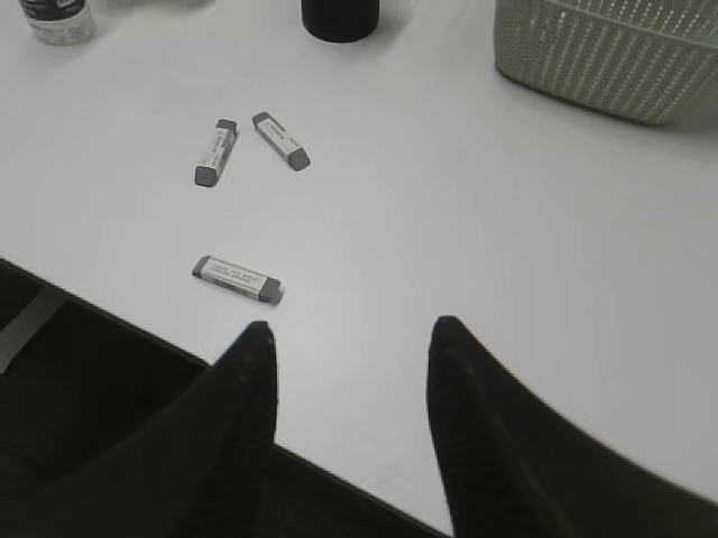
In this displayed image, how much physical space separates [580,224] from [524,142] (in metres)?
0.087

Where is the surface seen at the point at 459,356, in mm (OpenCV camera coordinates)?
(18, 20, 99)

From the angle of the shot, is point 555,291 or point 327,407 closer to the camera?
point 327,407

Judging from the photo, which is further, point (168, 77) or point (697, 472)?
point (168, 77)

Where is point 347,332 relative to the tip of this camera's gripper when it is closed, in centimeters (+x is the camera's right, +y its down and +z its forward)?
(-0.8, 2.8, 23.1)

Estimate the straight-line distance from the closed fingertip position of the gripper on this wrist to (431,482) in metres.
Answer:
0.214

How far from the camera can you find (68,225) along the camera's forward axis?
394 mm

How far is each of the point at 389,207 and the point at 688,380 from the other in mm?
222

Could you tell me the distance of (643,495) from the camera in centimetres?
6.1

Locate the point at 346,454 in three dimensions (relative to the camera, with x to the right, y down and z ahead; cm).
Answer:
(-0.8, 11.6, 31.0)

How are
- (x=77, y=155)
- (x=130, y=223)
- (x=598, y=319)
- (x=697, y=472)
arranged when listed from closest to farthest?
(x=697, y=472), (x=598, y=319), (x=130, y=223), (x=77, y=155)

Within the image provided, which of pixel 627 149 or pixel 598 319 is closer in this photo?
pixel 598 319

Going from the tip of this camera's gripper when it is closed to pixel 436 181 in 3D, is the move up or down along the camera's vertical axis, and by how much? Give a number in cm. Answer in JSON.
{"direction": "up", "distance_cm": 7.8}

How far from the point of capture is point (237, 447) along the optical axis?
0.084 meters

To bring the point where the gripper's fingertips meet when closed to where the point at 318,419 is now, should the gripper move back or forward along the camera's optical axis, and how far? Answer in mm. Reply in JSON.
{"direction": "forward", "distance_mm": 200}

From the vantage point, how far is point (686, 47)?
394mm

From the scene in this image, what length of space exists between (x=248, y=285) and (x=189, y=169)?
12.4 centimetres

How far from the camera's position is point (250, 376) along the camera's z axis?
93 mm

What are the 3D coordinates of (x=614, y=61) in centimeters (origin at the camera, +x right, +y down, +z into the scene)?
(19.5, -14.4, 42.7)

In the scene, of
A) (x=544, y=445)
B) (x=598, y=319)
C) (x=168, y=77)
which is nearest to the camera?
(x=544, y=445)

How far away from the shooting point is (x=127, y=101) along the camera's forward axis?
1.532ft

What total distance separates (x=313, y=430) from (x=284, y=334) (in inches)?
2.51

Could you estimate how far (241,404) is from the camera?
0.288ft

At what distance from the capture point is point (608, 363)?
0.346m

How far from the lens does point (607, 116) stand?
474 millimetres

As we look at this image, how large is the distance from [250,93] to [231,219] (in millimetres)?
135

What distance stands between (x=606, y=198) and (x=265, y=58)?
0.315 metres
